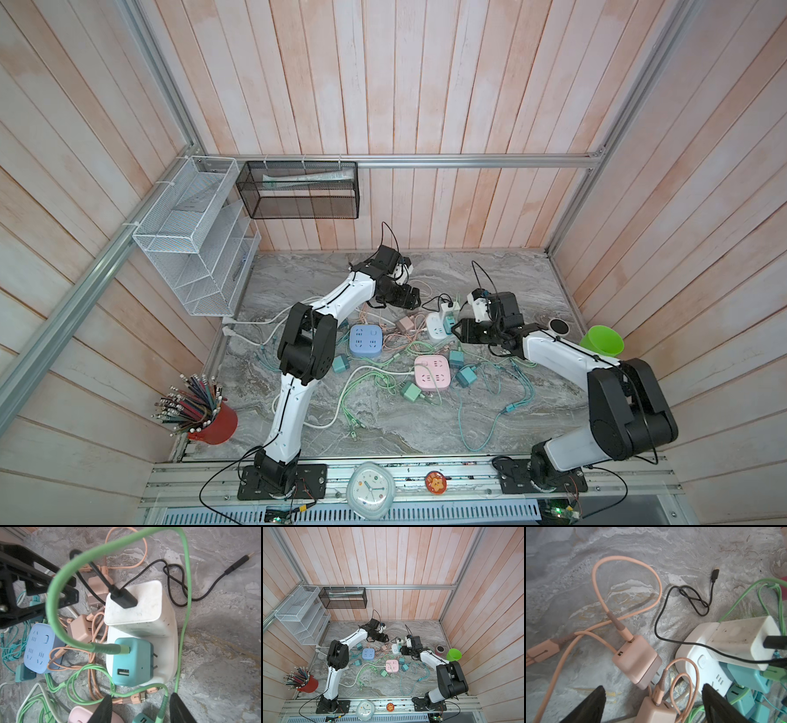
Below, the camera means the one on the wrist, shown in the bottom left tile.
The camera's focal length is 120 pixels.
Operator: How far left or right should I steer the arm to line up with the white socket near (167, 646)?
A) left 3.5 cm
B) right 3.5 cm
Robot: B
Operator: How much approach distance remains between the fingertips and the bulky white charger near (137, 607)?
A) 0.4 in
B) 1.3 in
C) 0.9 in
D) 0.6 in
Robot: B
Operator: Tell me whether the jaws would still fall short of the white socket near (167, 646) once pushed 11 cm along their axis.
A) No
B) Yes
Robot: A
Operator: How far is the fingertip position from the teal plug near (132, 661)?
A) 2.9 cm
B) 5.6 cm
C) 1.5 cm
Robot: A
